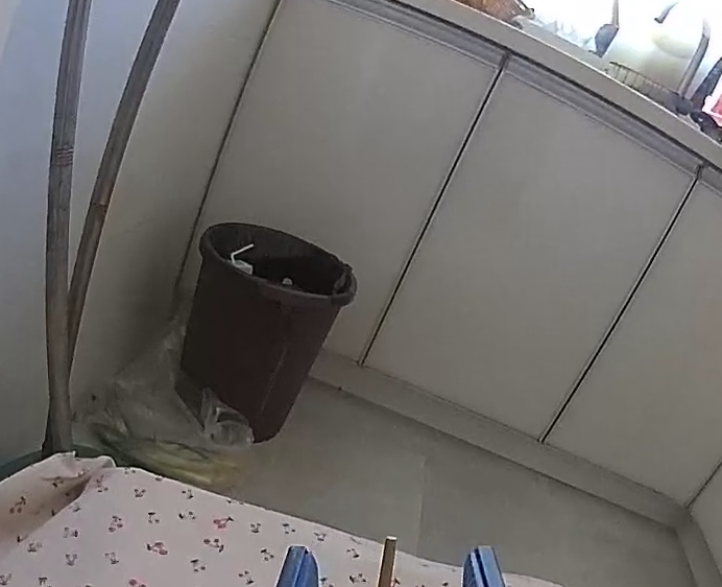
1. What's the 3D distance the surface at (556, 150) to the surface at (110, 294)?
770 mm.
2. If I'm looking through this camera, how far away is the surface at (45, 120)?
537 mm.
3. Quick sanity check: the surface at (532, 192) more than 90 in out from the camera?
Nope.
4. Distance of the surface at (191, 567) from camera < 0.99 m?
Yep.
